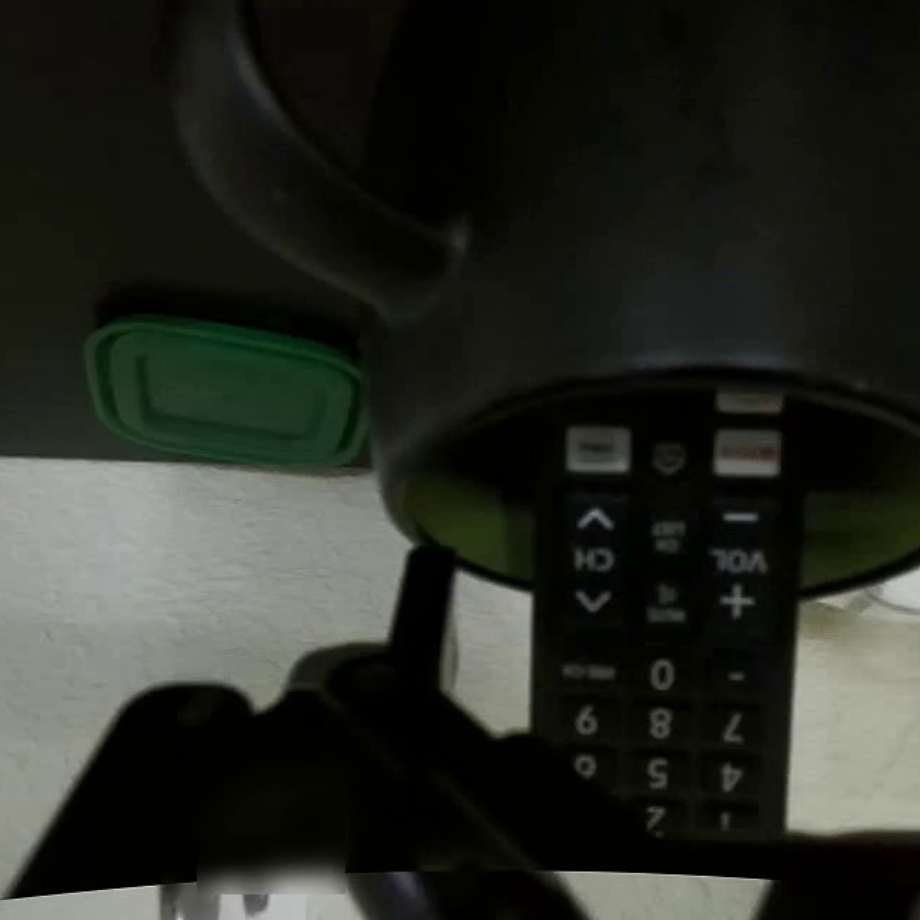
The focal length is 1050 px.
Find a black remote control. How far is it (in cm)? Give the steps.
Pixel: (672, 487)
Opposite edges: (534, 608), (795, 617)
Size in pixels = √((795 - 534)² + (617 - 608)²) = 261 px
Physical size ≈ 3.8 cm
Distance from the camera = focal length × physical size / size in pixels = 1050 × 3.8 / 261 = 15.3 cm
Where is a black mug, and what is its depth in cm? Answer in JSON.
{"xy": [678, 201], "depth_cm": 10.7}
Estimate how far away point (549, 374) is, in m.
0.105
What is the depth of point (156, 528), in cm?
40.7
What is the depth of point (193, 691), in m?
0.112
